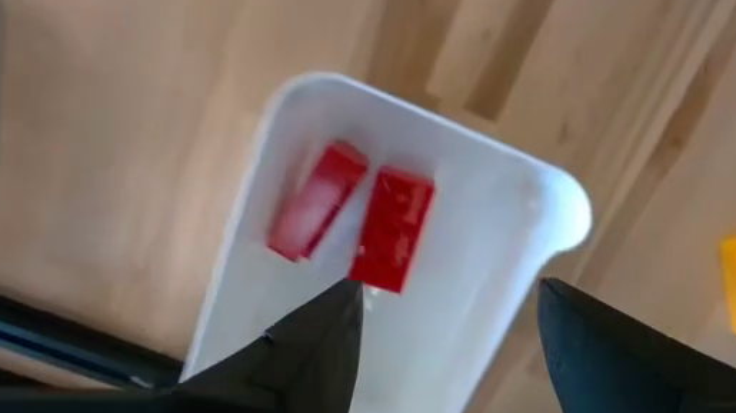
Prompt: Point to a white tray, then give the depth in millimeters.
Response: 518,225, 276 mm

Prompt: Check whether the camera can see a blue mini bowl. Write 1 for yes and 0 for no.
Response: 0

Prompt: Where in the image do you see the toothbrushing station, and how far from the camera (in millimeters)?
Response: I can't tell, because I don't see any toothbrushing station.

